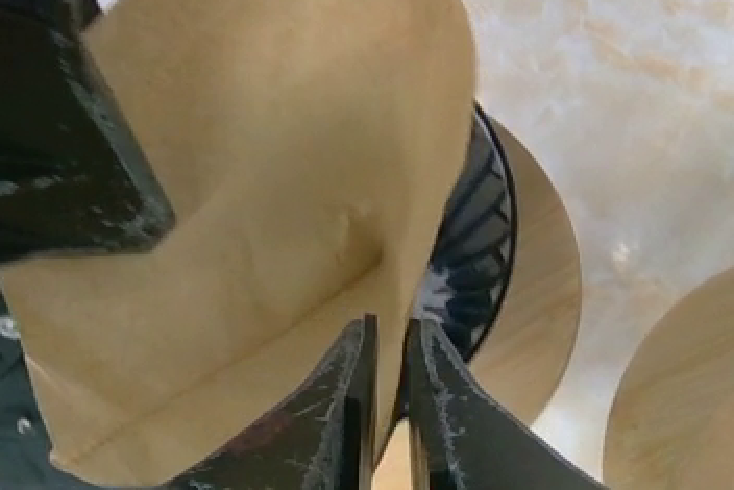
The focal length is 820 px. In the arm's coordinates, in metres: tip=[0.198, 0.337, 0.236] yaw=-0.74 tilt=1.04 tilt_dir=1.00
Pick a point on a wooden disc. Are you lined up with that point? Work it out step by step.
Wooden disc: at (716, 334)
Spot straight below the gripper: (540, 341)
Gap right in the picture ~ 0.062 m
Gap up in the picture ~ 0.001 m
Picture right, in the arm's axes = (cos(yaw), sin(yaw)) = (cos(-0.74), sin(-0.74)) = (0.738, -0.674)
Picture up, in the arm's axes = (-sin(yaw), cos(yaw)) = (0.674, 0.738)
Move = gap right * picture right + gap up * picture up = 0.062 * (0.738, -0.674) + 0.001 * (0.674, 0.738) = (0.046, -0.041) m
New position = tip + move = (0.198, 0.337) + (0.046, -0.041) = (0.244, 0.296) m
Distance to move = sqrt(0.046**2 + (-0.041)**2) = 0.062 m
Lined up (within 0.02 m)? 0.062 >= 0.02, so no
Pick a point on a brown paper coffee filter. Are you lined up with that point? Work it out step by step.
Brown paper coffee filter: at (284, 71)
Spot straight below the gripper: (540, 341)
Gap right in the picture ~ -0.035 m
Gap up in the picture ~ 0.062 m
Picture right, in the arm's axes = (cos(yaw), sin(yaw)) = (cos(-0.74), sin(-0.74)) = (0.738, -0.674)
Picture up, in the arm's axes = (-sin(yaw), cos(yaw)) = (0.674, 0.738)
Move = gap right * picture right + gap up * picture up = -0.035 * (0.738, -0.674) + 0.062 * (0.674, 0.738) = (0.016, 0.069) m
New position = tip + move = (0.198, 0.337) + (0.016, 0.069) = (0.214, 0.406) m
Distance to move = sqrt(0.016**2 + 0.069**2) = 0.071 m
Lined up (within 0.02 m)? 0.071 >= 0.02, so no
